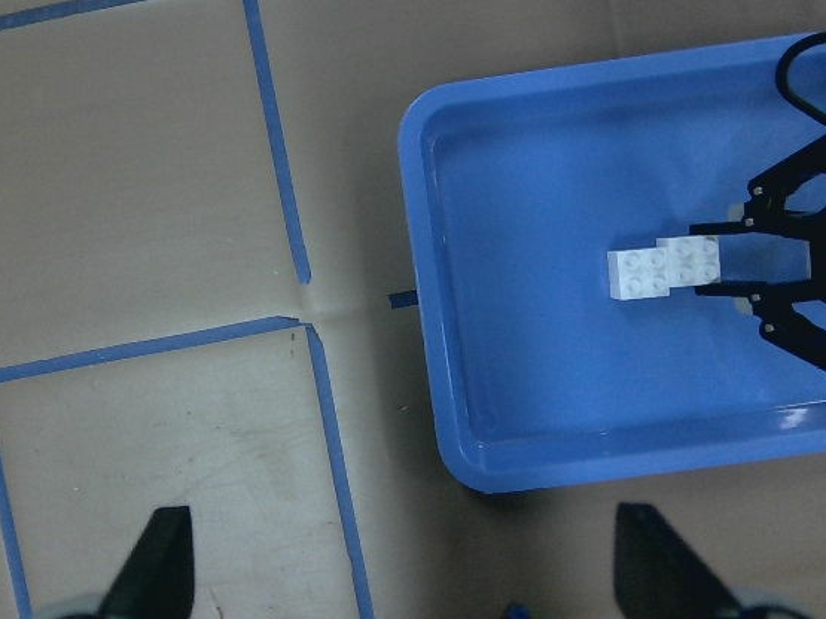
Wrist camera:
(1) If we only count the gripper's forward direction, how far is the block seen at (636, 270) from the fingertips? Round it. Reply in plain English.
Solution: Looks like 29 cm.
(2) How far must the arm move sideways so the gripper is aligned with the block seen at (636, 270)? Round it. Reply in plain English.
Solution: Approximately 17 cm to the right.
